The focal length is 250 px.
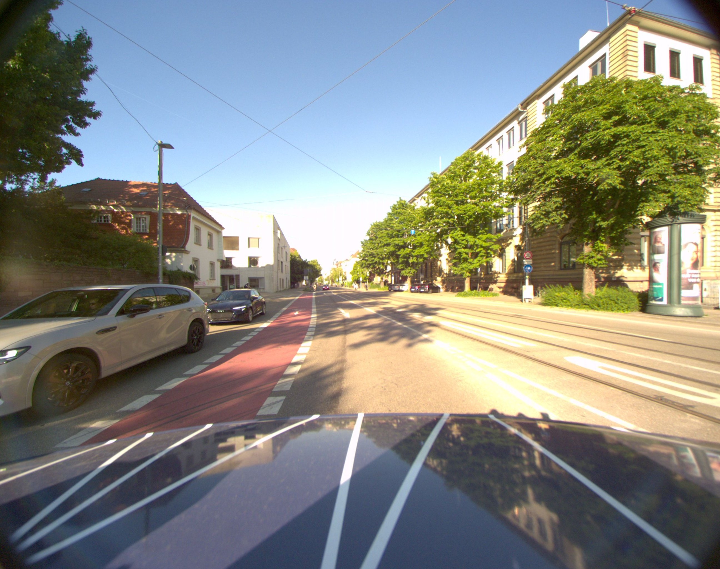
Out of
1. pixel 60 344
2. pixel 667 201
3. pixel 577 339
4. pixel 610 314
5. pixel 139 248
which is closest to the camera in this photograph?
pixel 60 344

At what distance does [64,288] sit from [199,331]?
867 cm

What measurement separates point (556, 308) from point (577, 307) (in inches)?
41.5

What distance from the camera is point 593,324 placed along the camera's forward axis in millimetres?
10010

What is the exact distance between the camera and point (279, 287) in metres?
50.2

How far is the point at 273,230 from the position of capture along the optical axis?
4413 centimetres

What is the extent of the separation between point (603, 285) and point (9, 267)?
3082 cm

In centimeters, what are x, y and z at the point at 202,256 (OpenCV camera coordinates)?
(-1561, -305, 2492)

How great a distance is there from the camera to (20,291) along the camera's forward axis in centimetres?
862

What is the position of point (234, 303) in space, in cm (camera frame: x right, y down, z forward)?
(-533, 69, 1059)

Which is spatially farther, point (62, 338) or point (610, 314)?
point (610, 314)

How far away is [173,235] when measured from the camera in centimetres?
2100

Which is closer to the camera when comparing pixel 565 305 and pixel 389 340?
pixel 389 340

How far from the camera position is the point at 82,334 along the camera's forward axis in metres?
3.61

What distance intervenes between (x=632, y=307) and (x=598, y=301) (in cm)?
127

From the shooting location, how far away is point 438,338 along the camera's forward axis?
753cm

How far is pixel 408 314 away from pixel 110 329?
1099cm

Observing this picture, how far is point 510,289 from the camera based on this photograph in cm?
2755

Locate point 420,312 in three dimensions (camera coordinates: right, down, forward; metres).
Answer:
(3.27, 1.38, 14.11)

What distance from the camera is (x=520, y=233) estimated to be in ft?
86.3

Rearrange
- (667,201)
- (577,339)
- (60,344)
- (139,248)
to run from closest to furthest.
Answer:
(60,344), (577,339), (667,201), (139,248)

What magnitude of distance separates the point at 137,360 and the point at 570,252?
27.7 meters

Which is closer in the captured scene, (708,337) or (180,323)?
(180,323)
